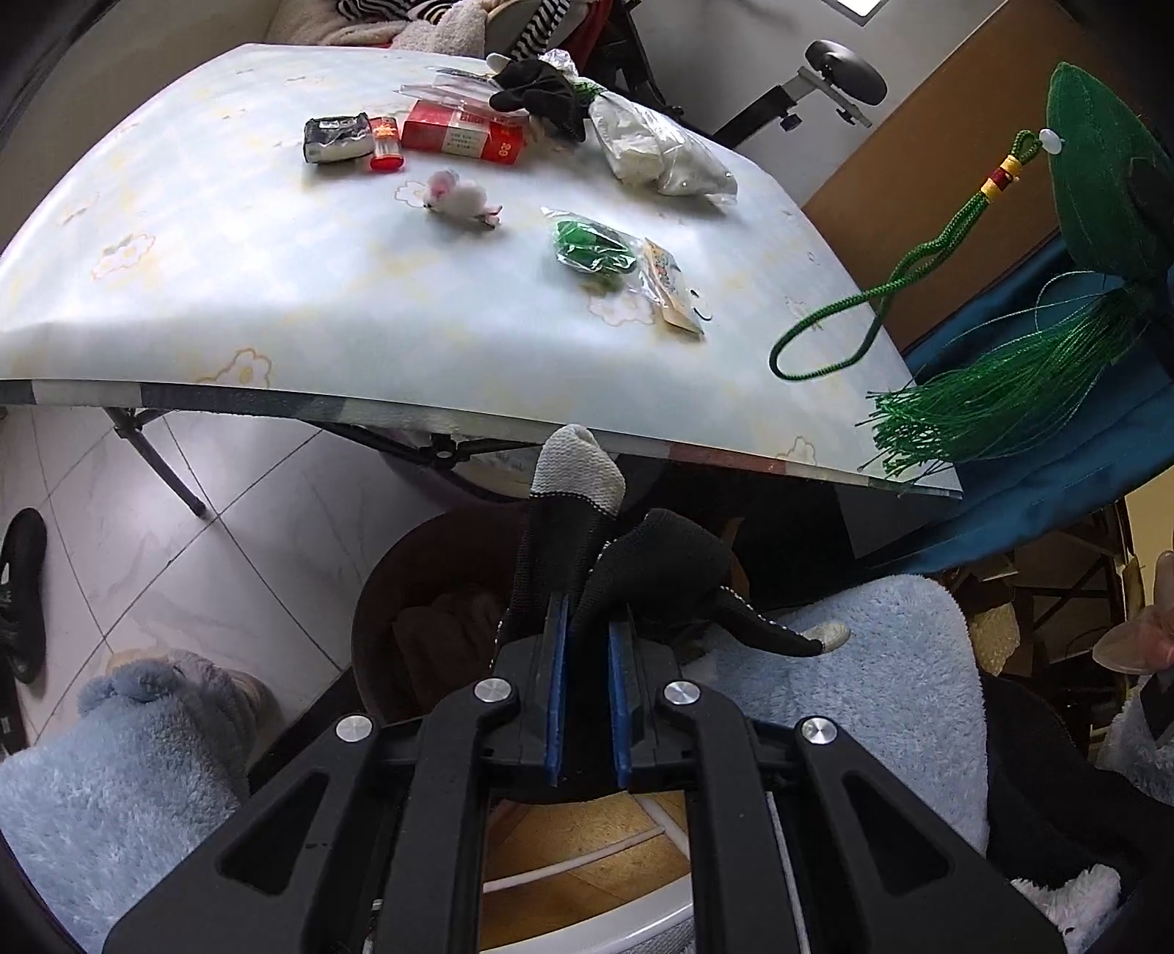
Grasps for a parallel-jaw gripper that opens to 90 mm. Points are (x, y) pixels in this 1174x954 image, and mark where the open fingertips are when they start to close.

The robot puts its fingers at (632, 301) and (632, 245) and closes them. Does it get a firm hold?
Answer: No

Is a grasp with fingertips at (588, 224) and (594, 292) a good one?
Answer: Yes

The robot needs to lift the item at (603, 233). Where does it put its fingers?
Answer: [[534, 228], [645, 284]]

